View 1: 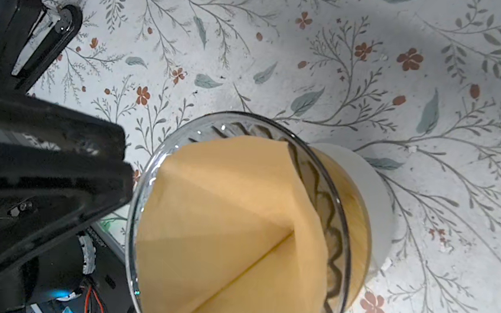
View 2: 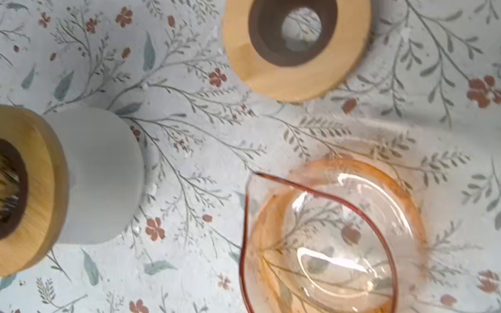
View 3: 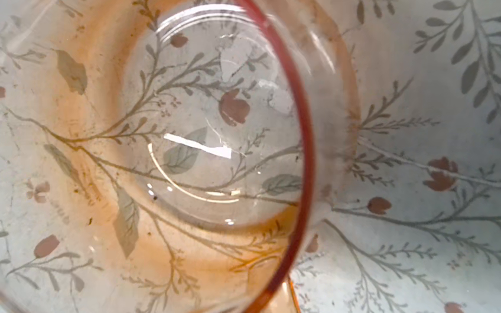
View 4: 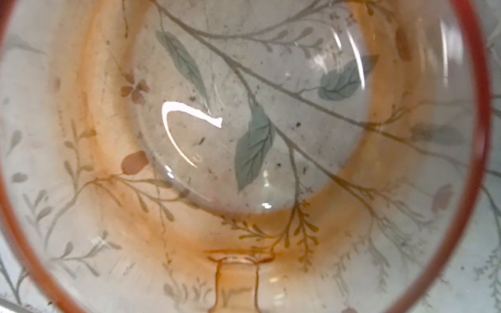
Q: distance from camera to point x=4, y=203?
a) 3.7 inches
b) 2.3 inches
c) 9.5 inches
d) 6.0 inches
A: d) 6.0 inches
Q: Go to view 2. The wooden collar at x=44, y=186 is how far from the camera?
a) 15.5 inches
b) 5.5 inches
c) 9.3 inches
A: c) 9.3 inches
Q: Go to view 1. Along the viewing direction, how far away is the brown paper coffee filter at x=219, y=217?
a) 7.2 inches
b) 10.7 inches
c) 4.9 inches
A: a) 7.2 inches
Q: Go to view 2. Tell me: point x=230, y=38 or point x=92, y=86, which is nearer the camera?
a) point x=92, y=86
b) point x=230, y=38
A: b) point x=230, y=38
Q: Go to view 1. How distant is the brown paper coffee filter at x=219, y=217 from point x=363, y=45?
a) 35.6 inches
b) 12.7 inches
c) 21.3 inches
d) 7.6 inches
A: d) 7.6 inches
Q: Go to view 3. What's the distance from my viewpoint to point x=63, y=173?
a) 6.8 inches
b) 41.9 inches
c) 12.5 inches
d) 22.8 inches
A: a) 6.8 inches
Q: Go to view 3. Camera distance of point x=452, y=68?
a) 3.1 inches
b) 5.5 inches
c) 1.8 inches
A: b) 5.5 inches
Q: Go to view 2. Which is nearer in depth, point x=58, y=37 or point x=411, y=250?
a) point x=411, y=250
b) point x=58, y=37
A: a) point x=411, y=250
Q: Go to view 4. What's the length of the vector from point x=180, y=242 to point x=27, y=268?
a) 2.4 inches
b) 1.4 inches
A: a) 2.4 inches
